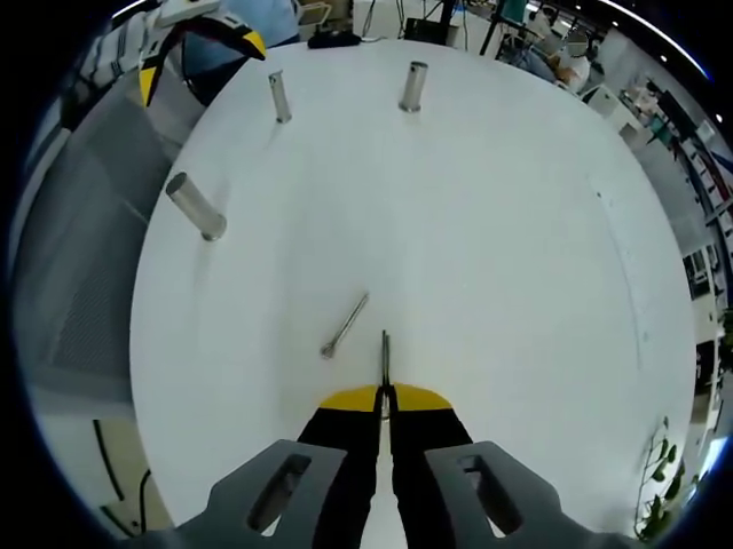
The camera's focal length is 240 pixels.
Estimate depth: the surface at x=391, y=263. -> 0.170 m
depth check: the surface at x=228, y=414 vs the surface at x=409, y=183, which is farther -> the surface at x=409, y=183
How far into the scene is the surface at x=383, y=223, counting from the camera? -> 0.180 m
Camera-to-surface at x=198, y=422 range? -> 0.118 m
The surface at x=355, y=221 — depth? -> 0.179 m
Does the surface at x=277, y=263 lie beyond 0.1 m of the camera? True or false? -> true
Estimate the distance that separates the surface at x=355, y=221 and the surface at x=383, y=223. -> 0.021 m
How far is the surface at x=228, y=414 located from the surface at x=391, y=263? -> 0.162 m
